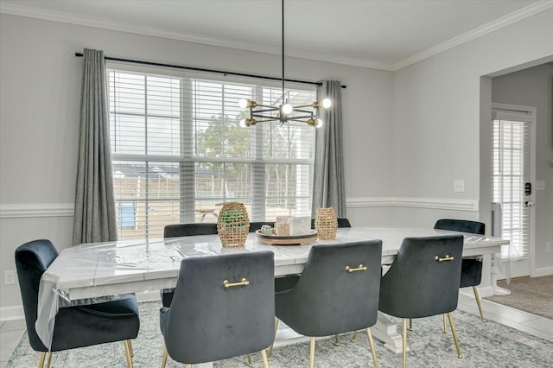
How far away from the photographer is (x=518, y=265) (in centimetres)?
456

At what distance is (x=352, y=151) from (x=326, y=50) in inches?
48.0

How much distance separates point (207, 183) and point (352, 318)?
2.35 meters

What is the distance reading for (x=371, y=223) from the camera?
15.8 feet

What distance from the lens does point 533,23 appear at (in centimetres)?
331

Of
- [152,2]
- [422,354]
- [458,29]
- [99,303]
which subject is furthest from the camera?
[458,29]

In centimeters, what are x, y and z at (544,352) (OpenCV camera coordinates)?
(182, 114, 261)

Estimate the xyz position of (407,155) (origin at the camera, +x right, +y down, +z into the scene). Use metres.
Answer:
(1.61, -0.34, 4.72)

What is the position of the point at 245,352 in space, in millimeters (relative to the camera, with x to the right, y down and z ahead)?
(-141, 774, 1774)

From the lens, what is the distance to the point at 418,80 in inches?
179

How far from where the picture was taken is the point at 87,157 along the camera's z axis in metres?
3.37

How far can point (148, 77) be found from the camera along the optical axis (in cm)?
377

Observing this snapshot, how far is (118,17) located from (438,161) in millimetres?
3554

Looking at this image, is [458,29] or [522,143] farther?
[522,143]

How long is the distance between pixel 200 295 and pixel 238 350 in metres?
0.33

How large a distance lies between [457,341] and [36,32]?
4.11 meters

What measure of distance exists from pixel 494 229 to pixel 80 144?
13.9ft

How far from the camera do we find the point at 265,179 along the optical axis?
4.27m

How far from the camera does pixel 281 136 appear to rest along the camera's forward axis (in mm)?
4340

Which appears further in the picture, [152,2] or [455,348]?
[152,2]

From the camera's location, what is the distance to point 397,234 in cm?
288

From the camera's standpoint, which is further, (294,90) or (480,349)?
(294,90)

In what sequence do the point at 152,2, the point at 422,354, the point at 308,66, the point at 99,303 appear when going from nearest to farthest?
the point at 99,303 → the point at 422,354 → the point at 152,2 → the point at 308,66
